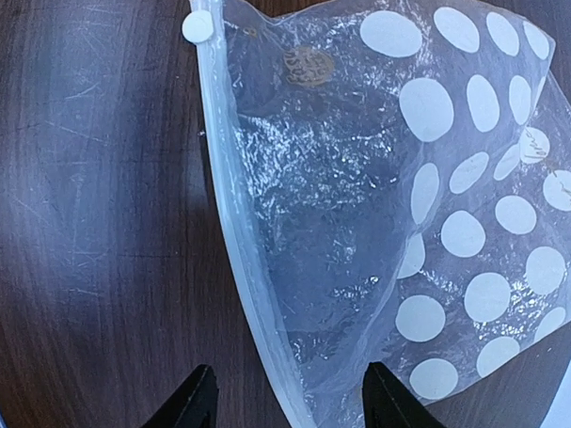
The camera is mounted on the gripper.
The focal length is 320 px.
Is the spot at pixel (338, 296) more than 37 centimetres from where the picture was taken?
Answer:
no
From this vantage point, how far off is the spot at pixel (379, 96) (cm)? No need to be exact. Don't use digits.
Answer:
thirteen centimetres
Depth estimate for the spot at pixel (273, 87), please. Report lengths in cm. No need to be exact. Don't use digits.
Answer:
fourteen centimetres
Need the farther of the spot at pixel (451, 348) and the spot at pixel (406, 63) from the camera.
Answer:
the spot at pixel (451, 348)
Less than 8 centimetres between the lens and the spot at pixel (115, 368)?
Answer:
no
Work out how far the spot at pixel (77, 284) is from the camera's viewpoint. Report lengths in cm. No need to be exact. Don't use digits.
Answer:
fourteen centimetres
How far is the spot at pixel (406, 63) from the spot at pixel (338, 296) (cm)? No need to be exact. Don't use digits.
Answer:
twelve centimetres
